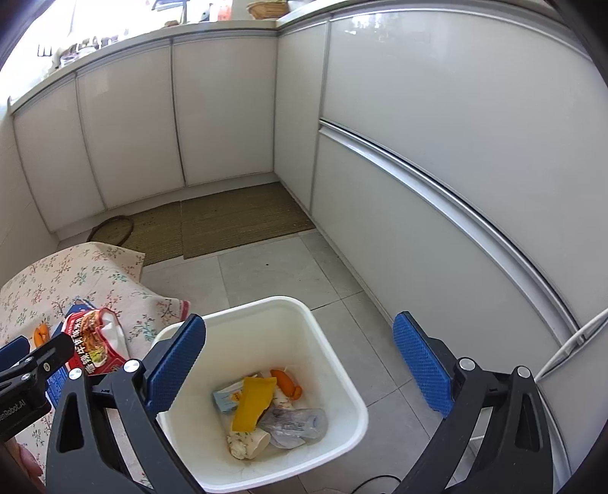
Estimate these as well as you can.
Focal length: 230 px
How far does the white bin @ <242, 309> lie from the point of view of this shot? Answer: 29.7 centimetres
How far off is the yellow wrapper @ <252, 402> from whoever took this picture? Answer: 35.9 centimetres
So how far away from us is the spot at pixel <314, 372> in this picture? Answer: 32.0 centimetres
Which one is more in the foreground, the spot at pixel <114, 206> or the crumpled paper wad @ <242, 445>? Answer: The crumpled paper wad @ <242, 445>
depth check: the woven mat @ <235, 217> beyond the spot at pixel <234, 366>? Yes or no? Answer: Yes
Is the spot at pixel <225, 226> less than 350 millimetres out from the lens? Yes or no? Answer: No
